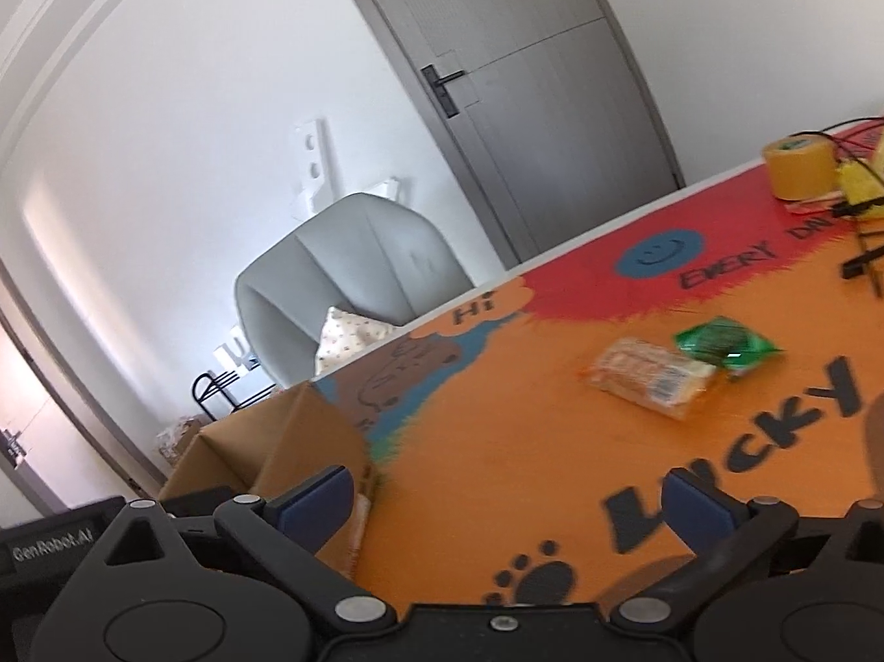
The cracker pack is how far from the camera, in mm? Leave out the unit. 291
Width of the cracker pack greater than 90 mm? Nope
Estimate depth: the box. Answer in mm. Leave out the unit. 281
